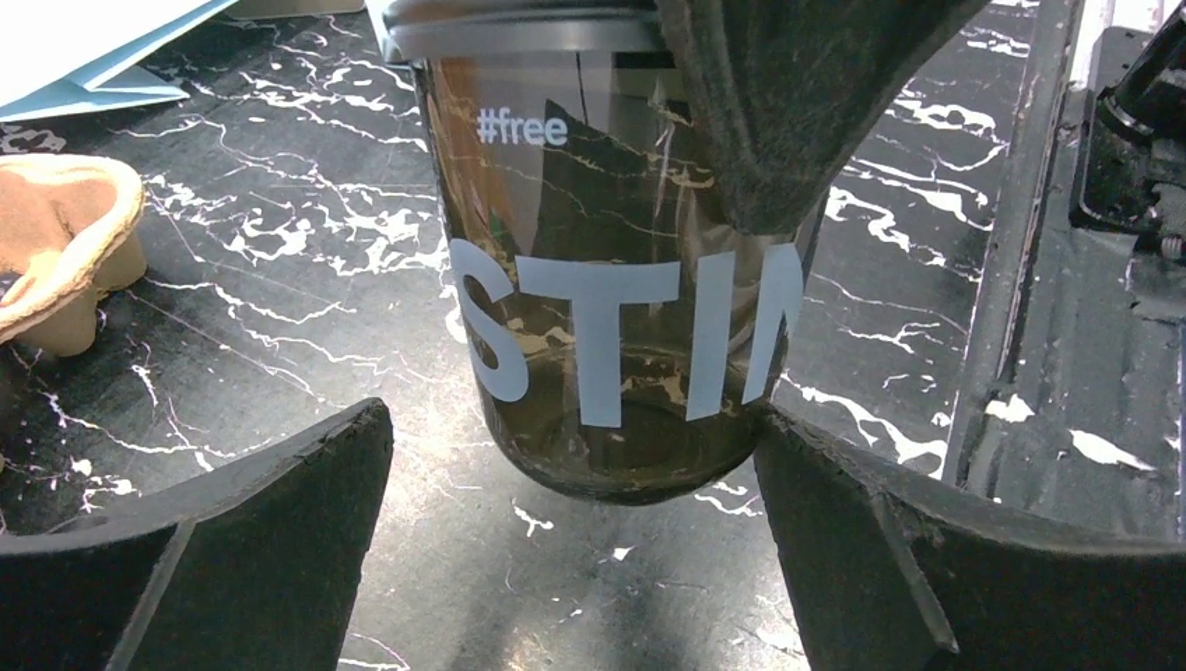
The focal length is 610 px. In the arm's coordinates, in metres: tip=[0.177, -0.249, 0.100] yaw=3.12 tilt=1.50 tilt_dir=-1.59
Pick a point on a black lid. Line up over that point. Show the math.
Black lid: at (438, 28)
Going straight down, the gripper lands at: (572, 413)
Error right in the image ≈ -0.016 m
Error up in the image ≈ 0.011 m
Image right, in the arm's axes = (cos(yaw), sin(yaw)) = (cos(3.12), sin(3.12)) = (-1.000, 0.022)
Image up, in the arm's axes = (-sin(yaw), cos(yaw)) = (-0.022, -1.000)
Move = error right × image right + error up × image up = -0.016 × (-1.000, 0.022) + 0.011 × (-0.022, -1.000) = (0.016, -0.011) m
Goal = tip + move = (0.177, -0.249) + (0.016, -0.011) = (0.193, -0.260) m
Distance to move = √(0.016² + (-0.011)²) = 0.019 m
Already lined up (within 0.02 m)? 0.019 < 0.02, so yes
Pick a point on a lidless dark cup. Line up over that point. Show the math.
Lidless dark cup: at (631, 301)
Going straight down, the gripper lands at: (572, 413)
Error right in the image ≈ 0.011 m
Error up in the image ≈ -0.013 m, ignoring height (the point only appears above the landing spot because of the viewpoint)
Image right, in the arm's axes = (cos(yaw), sin(yaw)) = (cos(3.12), sin(3.12)) = (-1.000, 0.022)
Image up, in the arm's axes = (-sin(yaw), cos(yaw)) = (-0.022, -1.000)
Move = error right × image right + error up × image up = 0.011 × (-1.000, 0.022) + (-0.013) × (-0.022, -1.000) = (-0.011, 0.013) m
Goal = tip + move = (0.177, -0.249) + (-0.011, 0.013) = (0.166, -0.236) m
Distance to move = √((-0.011)² + 0.013²) = 0.017 m
Already lined up (within 0.02 m)? 0.017 < 0.02, so yes
